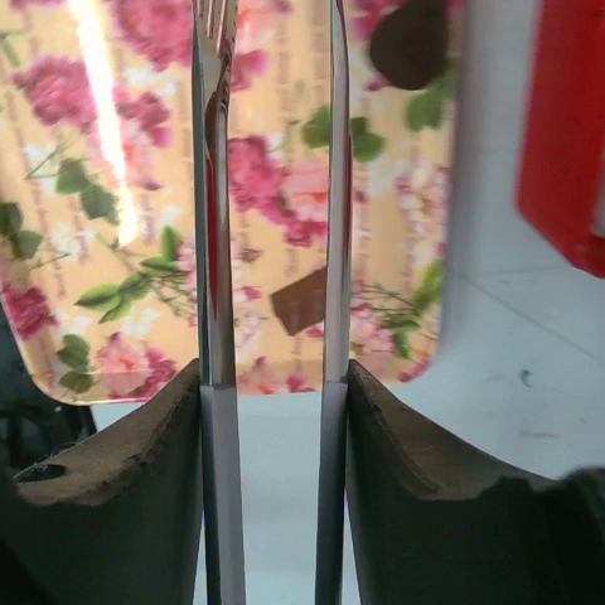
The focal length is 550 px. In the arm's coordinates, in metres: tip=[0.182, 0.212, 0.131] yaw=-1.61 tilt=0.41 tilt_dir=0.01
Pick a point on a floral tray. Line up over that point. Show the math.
Floral tray: at (53, 76)
Spot straight below the gripper: (280, 222)
Error right in the picture ≈ -0.095 m
Error up in the picture ≈ 0.066 m
Picture right, in the arm's axes = (cos(yaw), sin(yaw)) = (cos(-1.61), sin(-1.61)) = (-0.039, -0.999)
Picture up, in the arm's axes = (-sin(yaw), cos(yaw)) = (0.999, -0.039)
Move = error right * picture right + error up * picture up = -0.095 * (-0.039, -0.999) + 0.066 * (0.999, -0.039) = (0.070, 0.092) m
Target = tip + move = (0.182, 0.212) + (0.070, 0.092) = (0.252, 0.304) m
Length of the move = sqrt(0.070^2 + 0.092^2) = 0.116 m
Lined up before moving (within 0.02 m)? 0.116 >= 0.02, so no
